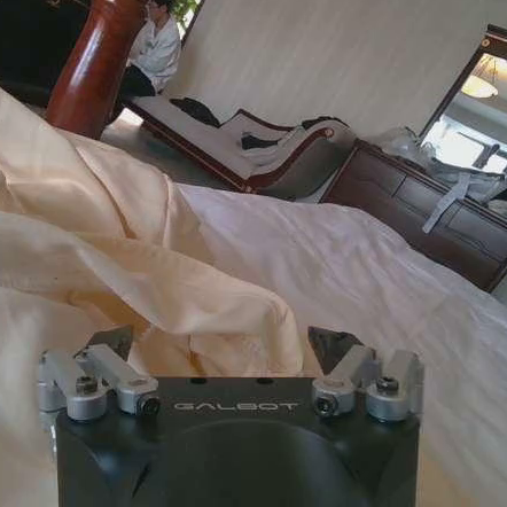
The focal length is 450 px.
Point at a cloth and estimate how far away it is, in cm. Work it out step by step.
Position in the image: (156, 51)
Edges: (143, 72), (176, 24)
Span in pixels = sqrt((176 - 143)^2 + (72 - 24)^2) = 58 px
True span: about 45.9 cm
Distance = focal length * true span / span in pixels = 450 * 45.9 / 58 = 356.1 cm
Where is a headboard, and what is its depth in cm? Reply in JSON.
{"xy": [85, 91], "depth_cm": 70.8}
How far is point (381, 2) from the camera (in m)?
3.335
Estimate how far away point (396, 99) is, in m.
3.266
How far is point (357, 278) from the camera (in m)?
0.751
